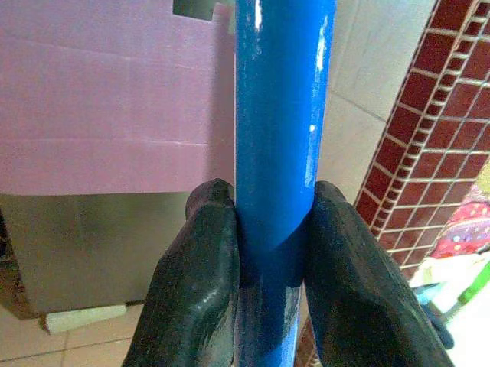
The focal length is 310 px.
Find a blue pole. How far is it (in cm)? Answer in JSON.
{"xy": [283, 34], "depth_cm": 5.9}
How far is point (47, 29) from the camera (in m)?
0.506
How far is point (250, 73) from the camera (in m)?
0.063
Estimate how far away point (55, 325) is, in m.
0.844
